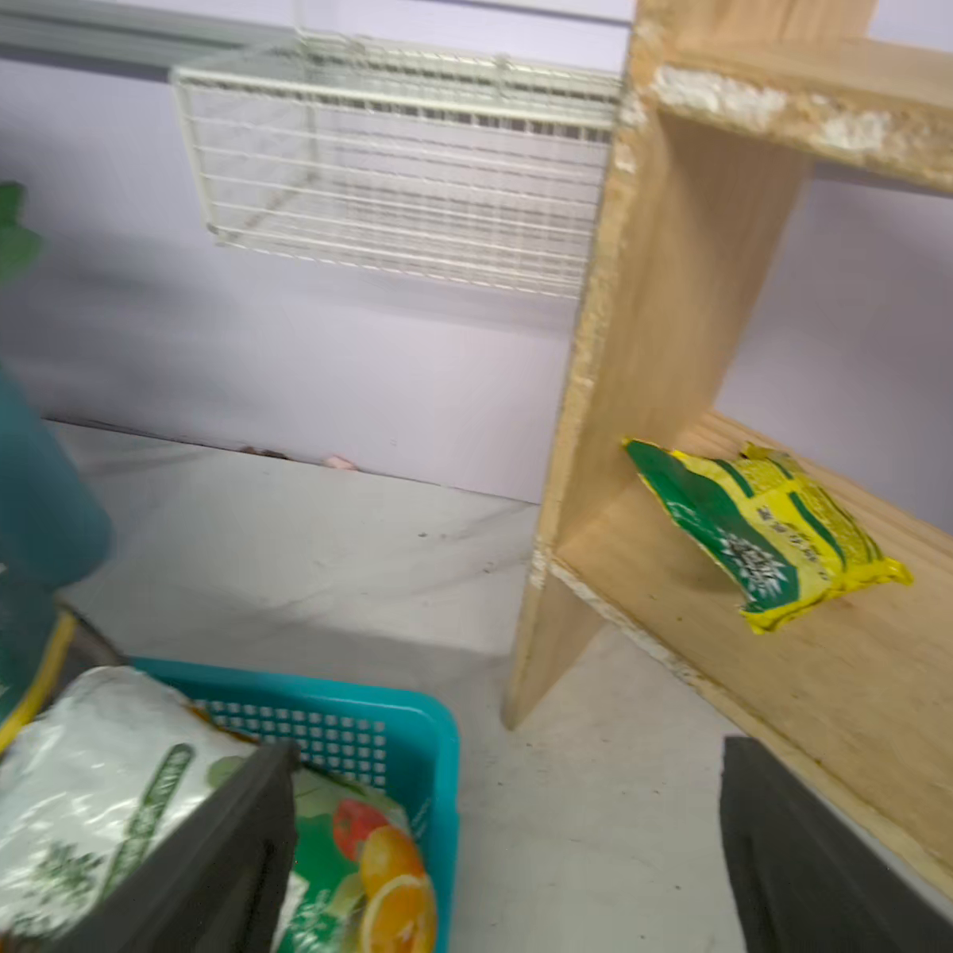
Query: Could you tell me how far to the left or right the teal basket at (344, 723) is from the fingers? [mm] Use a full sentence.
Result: Compared with the fingertips, the teal basket sits off to the side by 105 mm to the left.
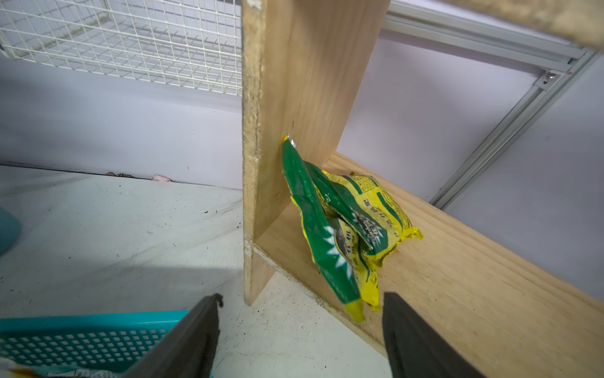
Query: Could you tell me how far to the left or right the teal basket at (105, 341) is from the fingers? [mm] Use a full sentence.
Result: Compared with the fingertips, the teal basket sits off to the side by 237 mm to the left.
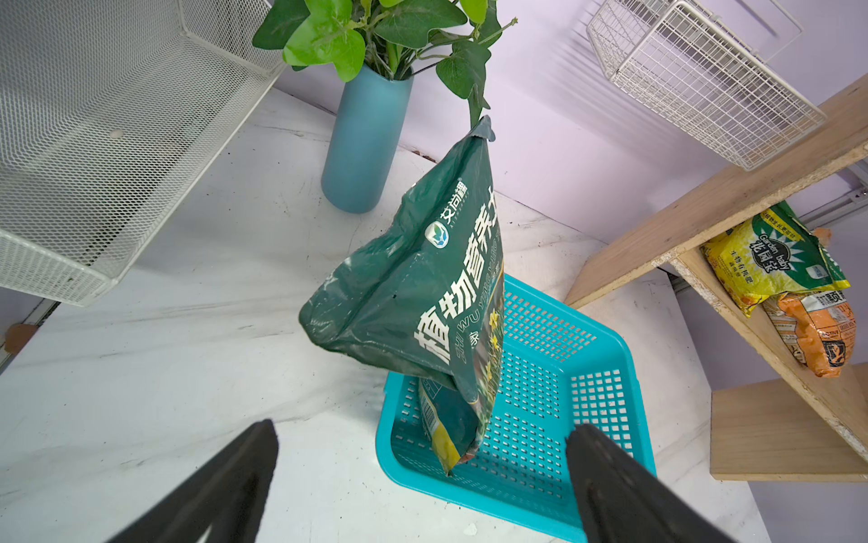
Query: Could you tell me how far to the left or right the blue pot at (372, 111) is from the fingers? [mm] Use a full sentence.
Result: Compared with the fingertips, the blue pot sits off to the side by 68 mm to the left.
